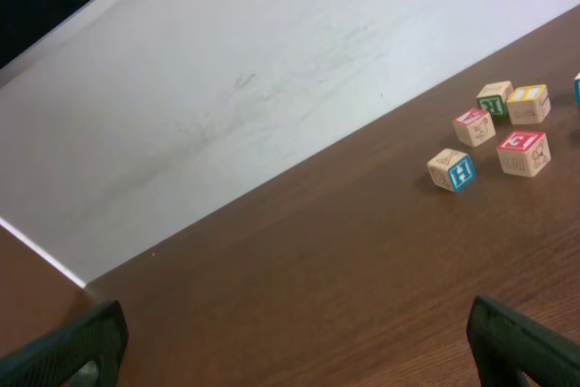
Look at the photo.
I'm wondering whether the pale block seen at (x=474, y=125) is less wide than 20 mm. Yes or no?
No.
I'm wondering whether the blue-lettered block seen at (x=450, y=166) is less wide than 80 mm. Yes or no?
Yes.
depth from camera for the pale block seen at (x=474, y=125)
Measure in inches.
About 15.2 in from the camera.
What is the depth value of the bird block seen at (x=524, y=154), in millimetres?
Its depth is about 309 mm.
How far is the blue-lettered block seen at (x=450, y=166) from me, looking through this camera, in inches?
Roughly 13.6 in from the viewpoint.
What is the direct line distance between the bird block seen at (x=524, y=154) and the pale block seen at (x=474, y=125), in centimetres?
It's about 8.7 cm.
